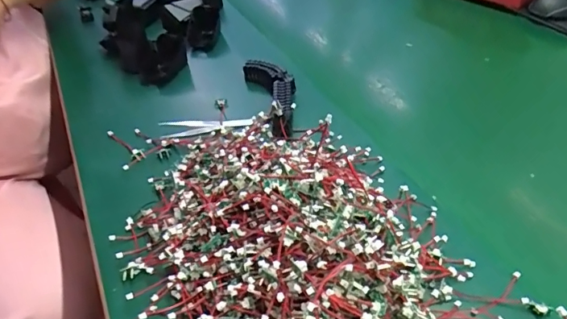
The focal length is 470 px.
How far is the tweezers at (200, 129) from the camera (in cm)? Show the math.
Edges: (160, 125), (252, 119)
True size across the view ≈ 10.4 cm
Size in pixels = √((252 - 160)² + (125 - 119)²) = 92 px
Distance from the camera = focal length × true size / size in pixels = 470 × 10.4 / 92 = 53.1 cm
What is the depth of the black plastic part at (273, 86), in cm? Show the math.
Edges: (251, 60), (291, 136)
True size across the view ≈ 10.3 cm
Size in pixels = √((291 - 251)² + (136 - 60)²) = 86 px
Distance from the camera = focal length × true size / size in pixels = 470 × 10.3 / 86 = 56.3 cm
